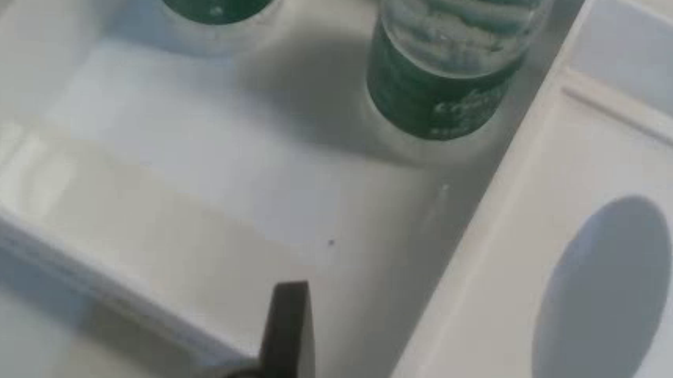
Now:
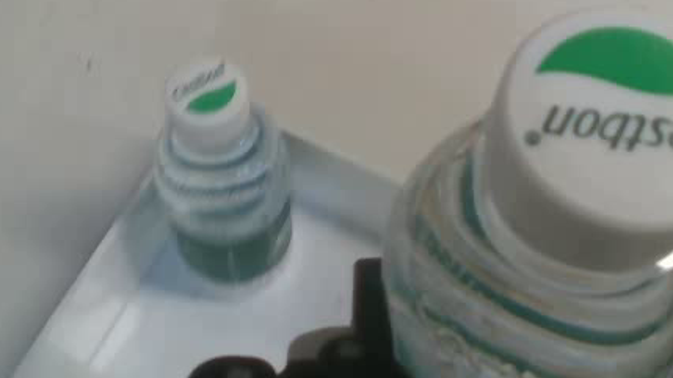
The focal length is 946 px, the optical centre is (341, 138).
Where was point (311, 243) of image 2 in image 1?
[304, 3]
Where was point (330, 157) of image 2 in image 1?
out of view
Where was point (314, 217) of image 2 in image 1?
out of view
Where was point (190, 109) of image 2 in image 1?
out of view
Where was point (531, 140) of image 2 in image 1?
moved
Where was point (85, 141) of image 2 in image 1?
out of view
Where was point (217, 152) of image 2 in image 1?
out of view
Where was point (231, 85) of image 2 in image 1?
out of view
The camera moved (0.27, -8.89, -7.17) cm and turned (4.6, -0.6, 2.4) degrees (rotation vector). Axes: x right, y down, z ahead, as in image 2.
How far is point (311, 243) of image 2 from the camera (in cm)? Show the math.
In image 1: (304, 3)
Lens distortion: small
Without the rotation = (304, 3) rotated by (-4.6, 0.6, -2.4) degrees = (310, 81)
Shift in y = 81 - 243 = -162 px
Pixels from centre = 81 - 138 = -57 px
Depth = (focal length * move down - pixels from centre * move ahead) / shift = (946 * (-8.89) - (-57) * (-7.17)) / (-162) = (-8409.94 - 408.69) / (-162) = -8818.63 / (-162) = 54.4 cm
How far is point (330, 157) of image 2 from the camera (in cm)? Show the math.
In image 1: out of view, so can't triangulate
Depth by eye ≈ 48.8 cm
